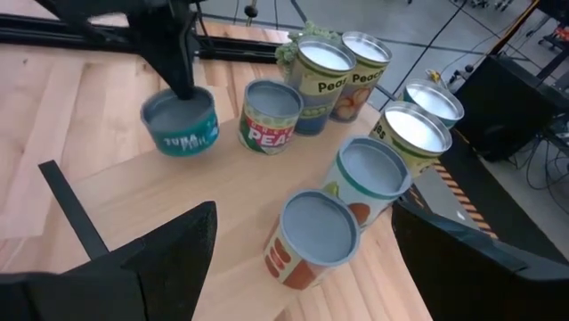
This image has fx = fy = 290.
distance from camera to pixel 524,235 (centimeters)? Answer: 178.5 centimeters
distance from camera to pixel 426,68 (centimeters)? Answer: 302.5 centimeters
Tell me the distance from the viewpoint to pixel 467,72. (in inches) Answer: 101.8 inches
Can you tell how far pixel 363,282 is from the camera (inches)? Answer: 16.4 inches
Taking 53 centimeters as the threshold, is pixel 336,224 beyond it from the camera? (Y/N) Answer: N
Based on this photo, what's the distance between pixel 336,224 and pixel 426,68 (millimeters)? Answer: 3305 millimeters
